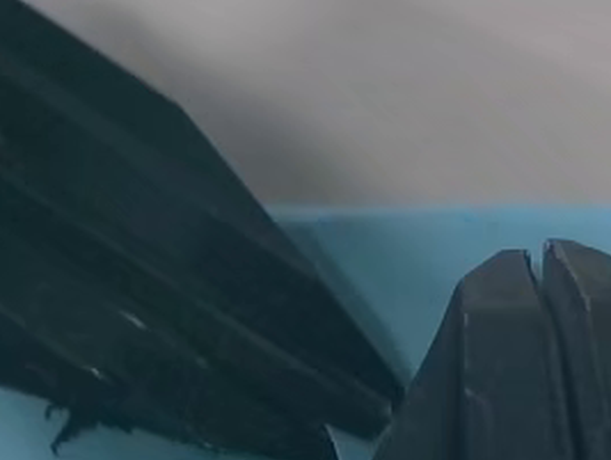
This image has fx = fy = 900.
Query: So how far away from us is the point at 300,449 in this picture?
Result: ~9.8cm
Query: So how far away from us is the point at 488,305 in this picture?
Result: ~7.6cm
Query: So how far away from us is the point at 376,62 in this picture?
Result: ~14.0cm
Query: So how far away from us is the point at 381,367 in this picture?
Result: ~9.8cm
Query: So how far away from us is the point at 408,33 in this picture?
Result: ~14.1cm
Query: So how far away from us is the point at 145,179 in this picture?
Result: ~10.2cm
